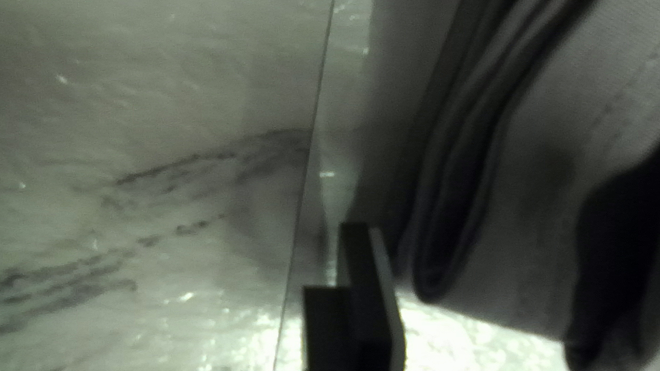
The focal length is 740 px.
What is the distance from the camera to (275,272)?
6.00 inches

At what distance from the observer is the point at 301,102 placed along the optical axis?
0.149m

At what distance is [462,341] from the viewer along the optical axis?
171 millimetres

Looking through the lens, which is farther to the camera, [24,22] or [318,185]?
[318,185]

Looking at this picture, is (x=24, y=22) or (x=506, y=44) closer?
(x=24, y=22)

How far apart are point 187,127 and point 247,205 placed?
0.020 meters

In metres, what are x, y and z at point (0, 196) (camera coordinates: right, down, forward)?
(-0.061, 0.002, 0.132)

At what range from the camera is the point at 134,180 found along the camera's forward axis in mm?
140

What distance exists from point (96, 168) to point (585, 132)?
9.6 cm

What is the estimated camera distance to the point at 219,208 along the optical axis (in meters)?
0.146

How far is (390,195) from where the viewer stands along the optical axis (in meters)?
0.159

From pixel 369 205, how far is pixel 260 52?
0.039 meters

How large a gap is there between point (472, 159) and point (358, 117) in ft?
0.082

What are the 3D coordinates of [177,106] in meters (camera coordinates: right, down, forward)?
(-0.029, -0.015, 0.141)

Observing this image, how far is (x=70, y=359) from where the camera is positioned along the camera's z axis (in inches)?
5.52

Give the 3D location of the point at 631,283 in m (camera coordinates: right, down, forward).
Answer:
(0.065, 0.021, 0.162)

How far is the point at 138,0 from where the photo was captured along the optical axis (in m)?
0.136

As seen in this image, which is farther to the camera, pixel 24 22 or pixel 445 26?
pixel 445 26

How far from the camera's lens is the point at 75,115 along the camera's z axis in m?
0.134

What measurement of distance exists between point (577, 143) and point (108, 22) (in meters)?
0.093

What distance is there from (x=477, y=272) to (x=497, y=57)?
44 mm
